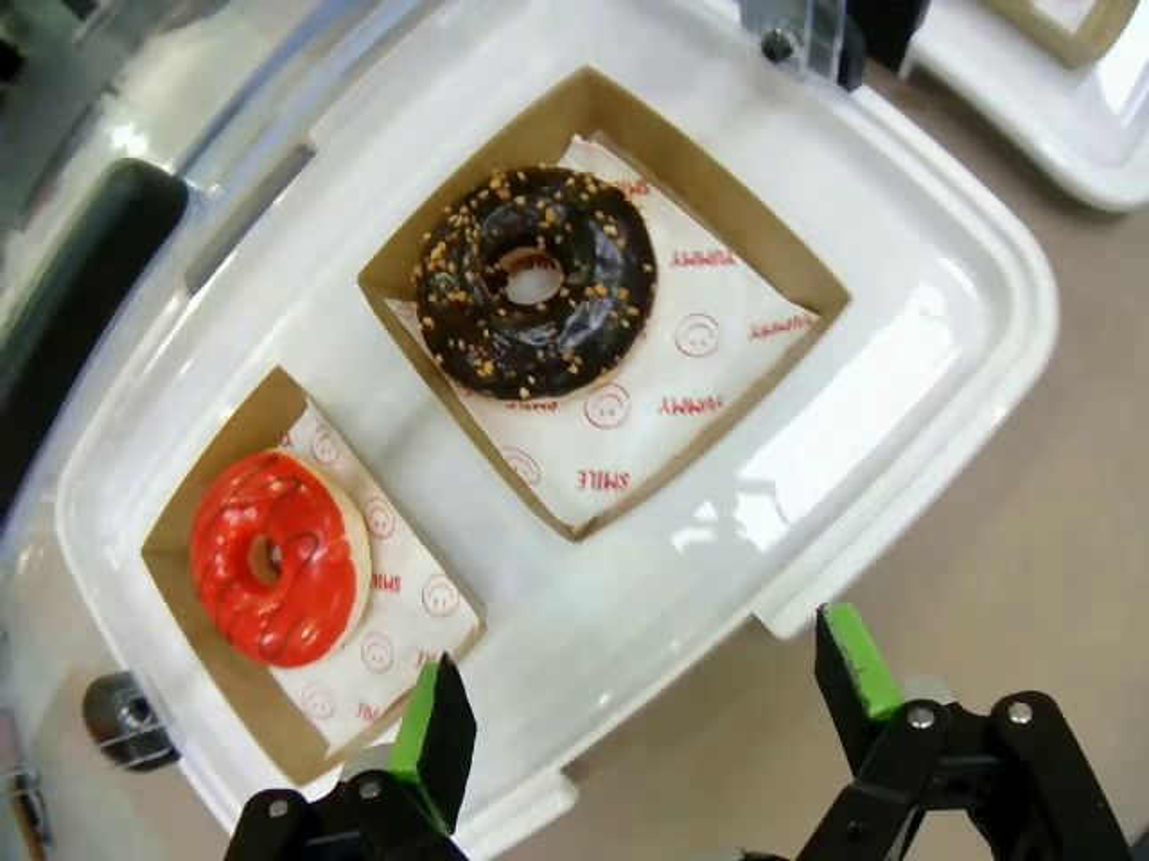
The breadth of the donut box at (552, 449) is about 14 cm.
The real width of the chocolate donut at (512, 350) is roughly 9 cm.
